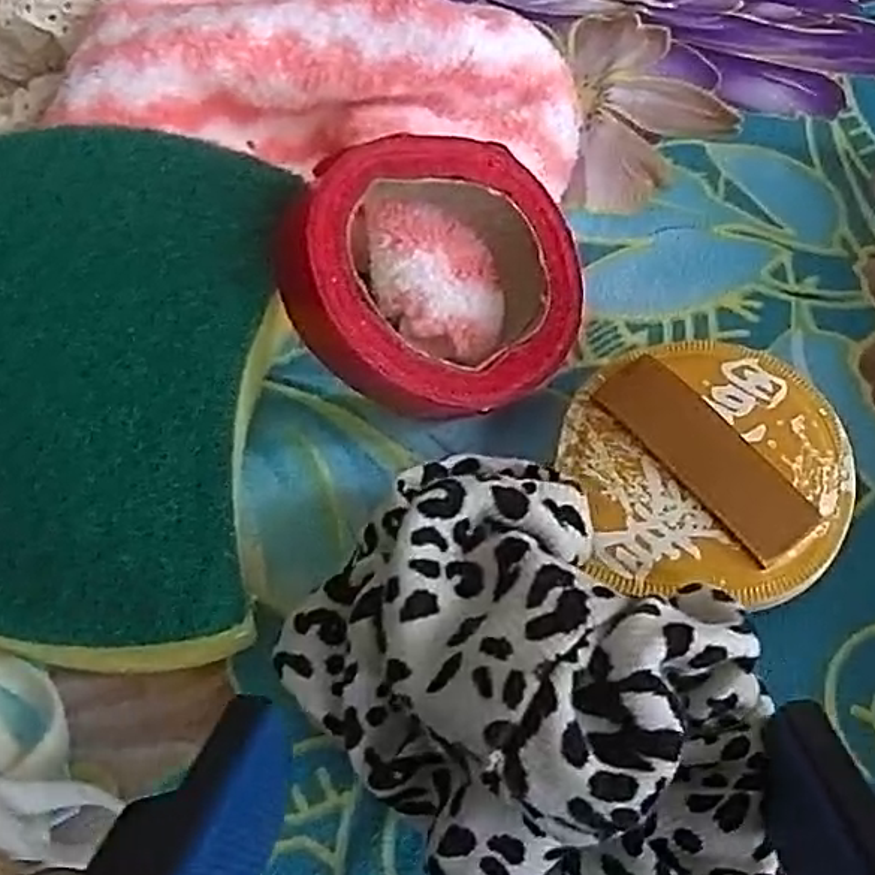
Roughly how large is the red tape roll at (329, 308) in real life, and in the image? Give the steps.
Physical size ≈ 5.1 cm
Opposite edges: (395, 136), (464, 413)
Size in the image = √((464 − 395)² + (413 − 136)²) = 285 px
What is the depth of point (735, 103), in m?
0.22
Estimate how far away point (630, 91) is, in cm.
22.9
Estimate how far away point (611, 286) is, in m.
0.19
